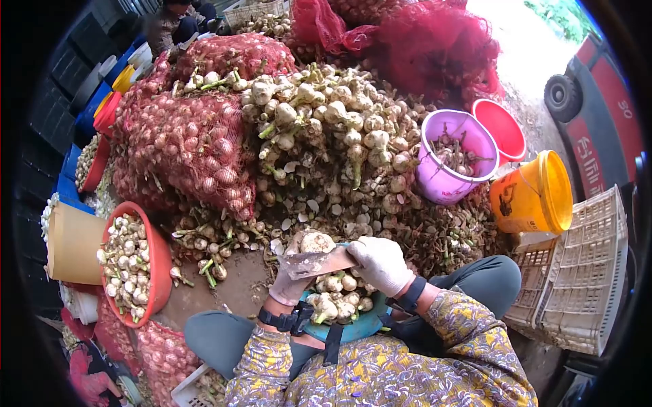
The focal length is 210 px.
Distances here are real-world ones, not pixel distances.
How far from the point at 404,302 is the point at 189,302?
33.66 inches

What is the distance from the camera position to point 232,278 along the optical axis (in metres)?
0.69

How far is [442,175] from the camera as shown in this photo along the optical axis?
0.52m

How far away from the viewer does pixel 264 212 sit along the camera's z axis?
745 mm

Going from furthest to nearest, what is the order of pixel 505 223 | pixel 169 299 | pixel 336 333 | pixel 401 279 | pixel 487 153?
pixel 169 299, pixel 505 223, pixel 487 153, pixel 336 333, pixel 401 279

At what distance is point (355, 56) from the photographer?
0.83m

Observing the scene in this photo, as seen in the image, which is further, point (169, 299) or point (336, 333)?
point (169, 299)

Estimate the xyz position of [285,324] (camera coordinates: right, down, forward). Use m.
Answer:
(-0.080, 0.207, 0.314)

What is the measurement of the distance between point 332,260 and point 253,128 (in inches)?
17.19

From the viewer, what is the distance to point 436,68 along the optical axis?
0.79 meters

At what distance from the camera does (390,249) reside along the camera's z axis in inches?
13.87

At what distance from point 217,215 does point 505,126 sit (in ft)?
4.00

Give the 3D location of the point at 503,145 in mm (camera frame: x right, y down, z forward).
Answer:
(761, -267, 663)

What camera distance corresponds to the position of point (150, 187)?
2.044ft

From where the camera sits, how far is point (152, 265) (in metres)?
0.53

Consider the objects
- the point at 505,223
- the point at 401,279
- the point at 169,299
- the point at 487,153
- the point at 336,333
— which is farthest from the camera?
the point at 169,299

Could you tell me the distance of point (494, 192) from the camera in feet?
2.11

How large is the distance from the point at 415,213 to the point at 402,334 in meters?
0.43

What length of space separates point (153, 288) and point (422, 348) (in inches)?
34.36

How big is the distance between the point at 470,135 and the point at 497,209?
30.7 cm

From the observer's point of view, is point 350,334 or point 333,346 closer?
point 333,346

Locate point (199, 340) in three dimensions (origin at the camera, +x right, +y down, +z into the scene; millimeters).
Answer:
(-325, 330, 349)
